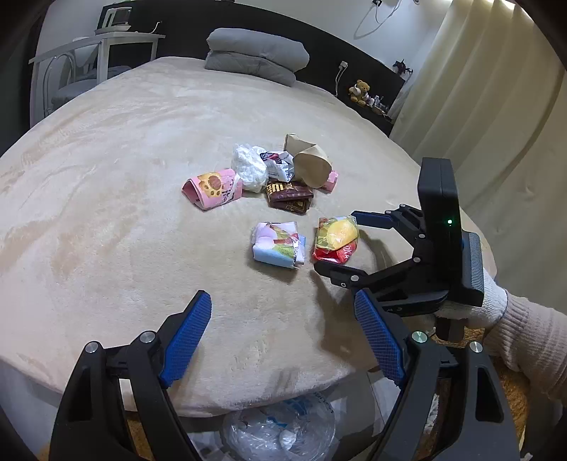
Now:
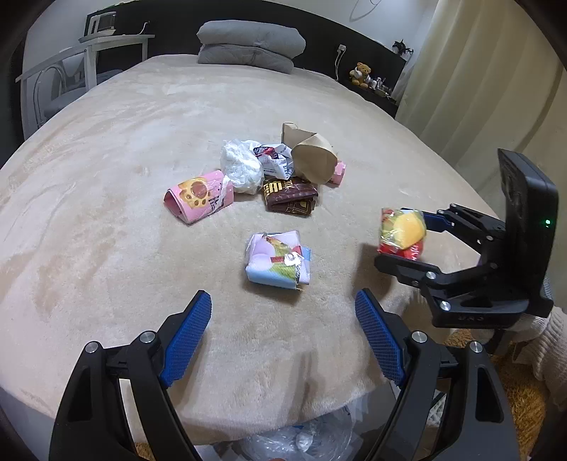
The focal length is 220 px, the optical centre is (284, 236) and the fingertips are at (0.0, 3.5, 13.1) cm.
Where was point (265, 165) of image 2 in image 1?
[269, 169]
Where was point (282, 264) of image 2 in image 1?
[283, 245]
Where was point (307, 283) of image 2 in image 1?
[302, 264]
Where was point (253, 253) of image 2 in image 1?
[259, 236]
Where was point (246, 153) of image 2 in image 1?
[255, 156]
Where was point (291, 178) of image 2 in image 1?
[291, 182]
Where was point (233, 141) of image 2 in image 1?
[245, 145]
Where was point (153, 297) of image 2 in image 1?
[172, 266]
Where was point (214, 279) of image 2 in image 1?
[225, 256]
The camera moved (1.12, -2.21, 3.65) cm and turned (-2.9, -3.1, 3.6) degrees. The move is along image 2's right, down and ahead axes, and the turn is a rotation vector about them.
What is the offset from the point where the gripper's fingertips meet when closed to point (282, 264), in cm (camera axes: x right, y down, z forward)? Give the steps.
In image 1: (283, 245)
Lens distortion: small
Without the rotation = (283, 245) rotated by (2.9, 3.1, -3.6) degrees = (295, 234)
Shift in y = 234 - 264 = -30 px
Pixels from centre = 234 - 236 = -2 px
Depth = (focal length * move down - pixels from centre * move ahead) / shift = (220 * (-2.21) - (-2) * 3.65) / (-30) = (-486.2 - (-7.3)) / (-30) = -478.9 / (-30) = 16.0 cm
Right of the camera = (x - centre x) * depth / focal length = (282 - 284) * 16.0 / 220 = -0.1 cm
Down from the camera = (y - centre y) * depth / focal length = (264 - 236) * 16.0 / 220 = 2.0 cm
Offset = (right, down, depth) - fingertips = (-0.1, 2.0, 16.0) - (0.0, 3.5, 13.1) = (-0.1, -1.5, 2.9) cm
If I closed now, would that point be between the fingertips? no
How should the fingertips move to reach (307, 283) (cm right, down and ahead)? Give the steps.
In image 1: (302, 264)
Lens distortion: small
Without the rotation = (302, 264) rotated by (2.9, 3.1, -3.6) degrees = (315, 251)
Shift in y = 251 - 283 = -32 px
Pixels from centre = 251 - 236 = 15 px
Depth = (focal length * move down - pixels from centre * move ahead) / shift = (220 * (-2.21) - 15 * 3.65) / (-32) = (-486.2 - 54.75) / (-32) = -540.95 / (-32) = 16.9 cm
Right of the camera = (x - centre x) * depth / focal length = (307 - 284) * 16.9 / 220 = 1.8 cm
Down from the camera = (y - centre y) * depth / focal length = (283 - 236) * 16.9 / 220 = 3.6 cm
Offset = (right, down, depth) - fingertips = (1.8, 3.6, 16.9) - (0.0, 3.5, 13.1) = (1.8, 0.1, 3.8) cm
If I closed now, would that point be between the fingertips? no
